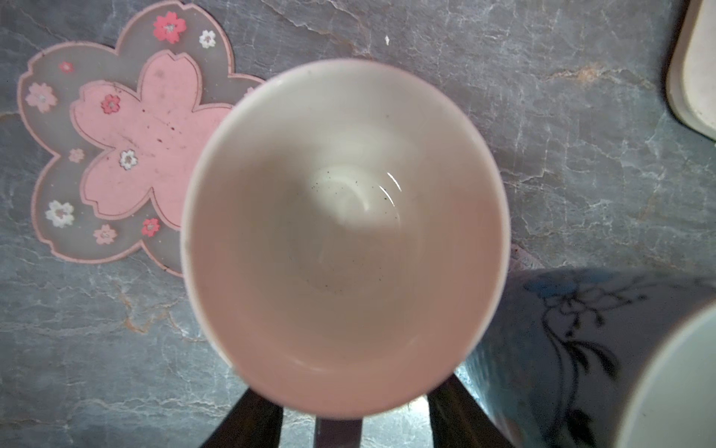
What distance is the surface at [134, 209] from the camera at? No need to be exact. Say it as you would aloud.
fifteen centimetres
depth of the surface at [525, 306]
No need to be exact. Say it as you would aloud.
nine centimetres
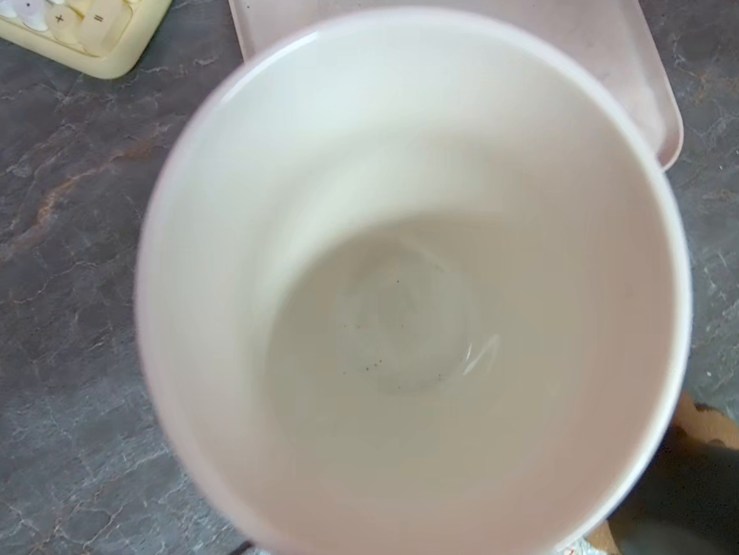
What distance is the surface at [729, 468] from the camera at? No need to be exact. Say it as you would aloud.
eighteen centimetres
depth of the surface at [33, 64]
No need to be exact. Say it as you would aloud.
thirty centimetres
